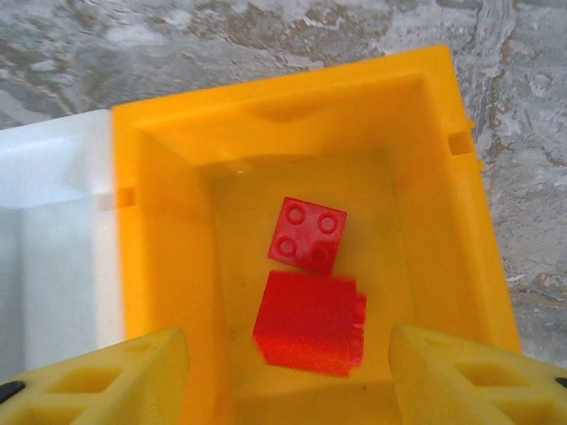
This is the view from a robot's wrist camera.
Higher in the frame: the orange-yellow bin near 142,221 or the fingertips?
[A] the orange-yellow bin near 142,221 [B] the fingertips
A
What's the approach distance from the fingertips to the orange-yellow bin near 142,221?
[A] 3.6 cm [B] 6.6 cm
A
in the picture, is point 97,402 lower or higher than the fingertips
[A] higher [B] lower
B
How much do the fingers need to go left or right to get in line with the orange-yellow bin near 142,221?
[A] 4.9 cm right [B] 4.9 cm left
B
